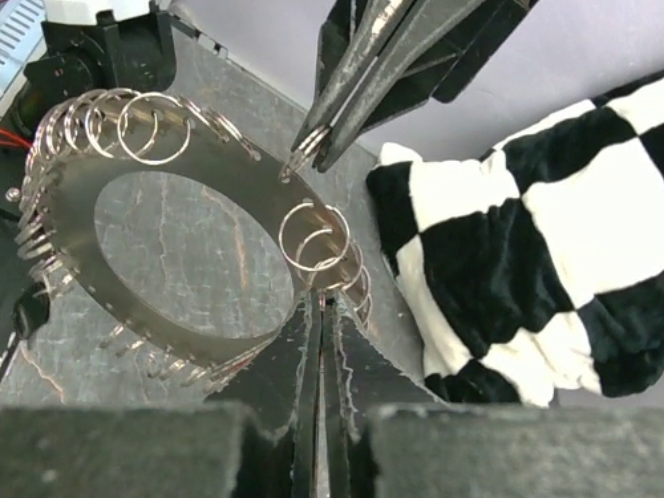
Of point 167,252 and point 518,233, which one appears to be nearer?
point 167,252

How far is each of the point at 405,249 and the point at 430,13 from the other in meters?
0.509

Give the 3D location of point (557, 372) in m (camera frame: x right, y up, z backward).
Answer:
(0.252, -0.138, -0.644)

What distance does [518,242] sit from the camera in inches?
24.18

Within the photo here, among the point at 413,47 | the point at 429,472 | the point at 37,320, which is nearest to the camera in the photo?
the point at 429,472

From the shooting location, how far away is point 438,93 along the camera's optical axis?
233mm

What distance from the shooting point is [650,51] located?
0.732 meters

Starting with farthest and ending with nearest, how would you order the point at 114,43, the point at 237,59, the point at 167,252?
1. the point at 237,59
2. the point at 167,252
3. the point at 114,43

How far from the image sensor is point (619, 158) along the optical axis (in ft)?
2.042

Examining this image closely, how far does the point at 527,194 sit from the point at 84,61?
0.471m

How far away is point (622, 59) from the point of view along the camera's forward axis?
0.744 m

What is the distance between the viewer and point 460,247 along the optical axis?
2.050 ft

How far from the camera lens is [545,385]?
650mm

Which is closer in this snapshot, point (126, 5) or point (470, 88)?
point (126, 5)

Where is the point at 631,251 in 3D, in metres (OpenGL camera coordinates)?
(0.313, -0.003, -0.598)

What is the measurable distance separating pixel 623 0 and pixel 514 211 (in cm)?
30.3

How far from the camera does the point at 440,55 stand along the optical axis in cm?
21.0

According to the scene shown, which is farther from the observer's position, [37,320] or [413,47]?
[37,320]

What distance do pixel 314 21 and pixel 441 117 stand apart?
0.237 metres

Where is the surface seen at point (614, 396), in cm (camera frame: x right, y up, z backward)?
(32.1, -16.8, -65.5)

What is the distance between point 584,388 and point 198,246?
47.3 cm

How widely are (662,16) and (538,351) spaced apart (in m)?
0.442

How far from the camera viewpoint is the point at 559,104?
0.807m
